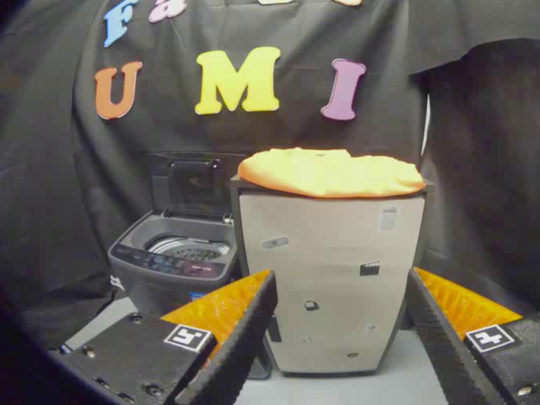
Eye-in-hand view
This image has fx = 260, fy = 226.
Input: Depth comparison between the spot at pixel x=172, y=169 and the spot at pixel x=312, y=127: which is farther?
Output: the spot at pixel x=312, y=127
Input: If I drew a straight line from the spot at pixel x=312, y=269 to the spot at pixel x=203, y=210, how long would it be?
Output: 482 millimetres
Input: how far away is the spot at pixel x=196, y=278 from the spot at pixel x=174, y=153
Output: 744 millimetres
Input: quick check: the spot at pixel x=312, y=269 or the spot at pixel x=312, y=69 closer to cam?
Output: the spot at pixel x=312, y=269
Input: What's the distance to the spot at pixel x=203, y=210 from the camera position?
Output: 830 millimetres
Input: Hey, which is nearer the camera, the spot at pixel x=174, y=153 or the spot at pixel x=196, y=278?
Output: the spot at pixel x=196, y=278
